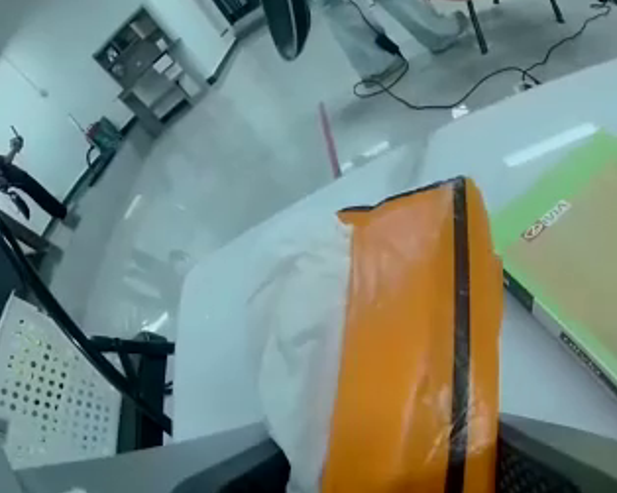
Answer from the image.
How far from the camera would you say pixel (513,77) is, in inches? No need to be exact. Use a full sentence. Measured from the camera, pixel (513,77) is 34in away.
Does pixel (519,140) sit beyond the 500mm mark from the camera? no
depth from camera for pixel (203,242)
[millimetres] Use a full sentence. In this image, the depth of pixel (203,242) is roughly 1477mm.
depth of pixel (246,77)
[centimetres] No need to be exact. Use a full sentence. Pixel (246,77) sits 284cm from the camera.
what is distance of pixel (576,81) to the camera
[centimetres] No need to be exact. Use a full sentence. From where the picture was taken, pixel (576,81) is about 23cm away.
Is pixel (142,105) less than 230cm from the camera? no
